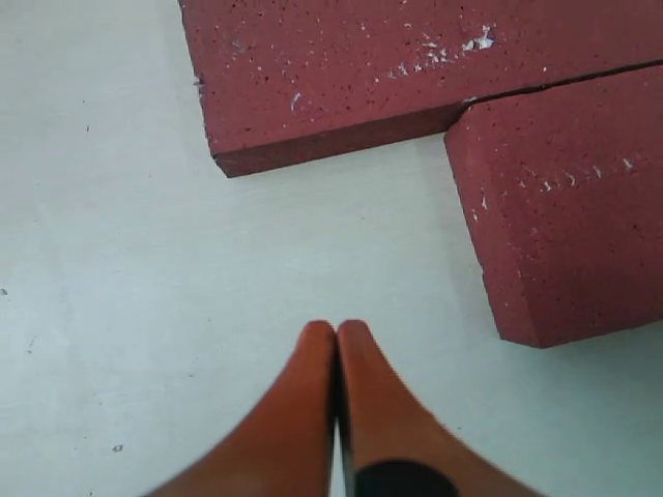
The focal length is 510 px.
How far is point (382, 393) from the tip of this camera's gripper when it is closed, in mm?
37

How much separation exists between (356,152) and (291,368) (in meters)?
0.209

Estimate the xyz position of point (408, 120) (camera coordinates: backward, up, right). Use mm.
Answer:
(-256, 53, 39)

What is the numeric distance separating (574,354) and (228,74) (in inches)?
9.14

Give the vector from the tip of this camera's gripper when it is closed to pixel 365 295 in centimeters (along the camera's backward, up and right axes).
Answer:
(-15.9, -0.7, 1.7)

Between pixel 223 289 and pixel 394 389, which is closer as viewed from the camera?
pixel 394 389

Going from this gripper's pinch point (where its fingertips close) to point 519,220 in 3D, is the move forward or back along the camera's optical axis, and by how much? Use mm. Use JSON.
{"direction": "forward", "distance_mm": 119}

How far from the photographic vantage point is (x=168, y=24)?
0.296 m

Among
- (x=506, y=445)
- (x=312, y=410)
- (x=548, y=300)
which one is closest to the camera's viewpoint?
(x=312, y=410)

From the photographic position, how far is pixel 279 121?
0.241 meters

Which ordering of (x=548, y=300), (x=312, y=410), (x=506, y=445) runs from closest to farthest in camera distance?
(x=312, y=410) < (x=548, y=300) < (x=506, y=445)

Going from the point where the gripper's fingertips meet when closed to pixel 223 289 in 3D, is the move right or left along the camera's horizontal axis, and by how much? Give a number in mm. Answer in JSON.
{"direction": "left", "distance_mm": 60}

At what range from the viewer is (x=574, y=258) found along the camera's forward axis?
0.774ft

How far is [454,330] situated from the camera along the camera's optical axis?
0.278 meters

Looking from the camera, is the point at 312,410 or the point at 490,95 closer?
the point at 312,410

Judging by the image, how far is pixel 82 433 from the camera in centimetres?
26.4

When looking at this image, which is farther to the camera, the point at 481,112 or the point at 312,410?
the point at 481,112

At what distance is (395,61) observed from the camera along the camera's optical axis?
0.810 ft

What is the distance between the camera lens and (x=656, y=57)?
0.252m

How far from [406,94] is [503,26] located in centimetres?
6.0

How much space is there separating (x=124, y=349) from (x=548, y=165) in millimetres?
233

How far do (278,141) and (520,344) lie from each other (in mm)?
154

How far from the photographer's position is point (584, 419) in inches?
10.78

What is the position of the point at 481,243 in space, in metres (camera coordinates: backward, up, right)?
(-0.273, -0.010, 0.081)

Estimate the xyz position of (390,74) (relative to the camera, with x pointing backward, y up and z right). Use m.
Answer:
(-0.246, 0.073, 0.029)

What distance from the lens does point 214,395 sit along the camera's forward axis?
26.9 centimetres

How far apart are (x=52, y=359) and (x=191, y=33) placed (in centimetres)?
18.1
